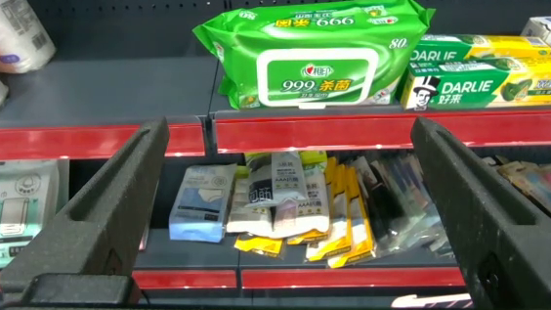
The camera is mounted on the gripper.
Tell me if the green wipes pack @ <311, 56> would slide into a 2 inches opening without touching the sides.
nope
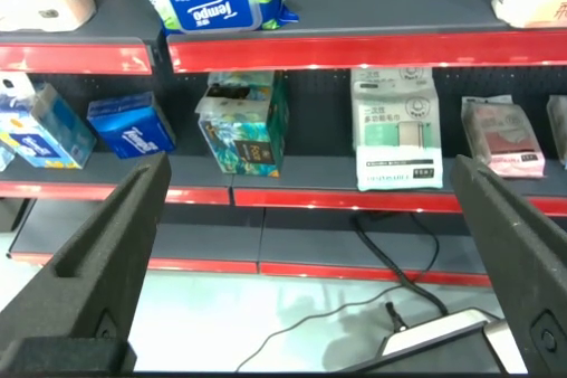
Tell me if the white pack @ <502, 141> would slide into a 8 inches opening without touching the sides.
yep
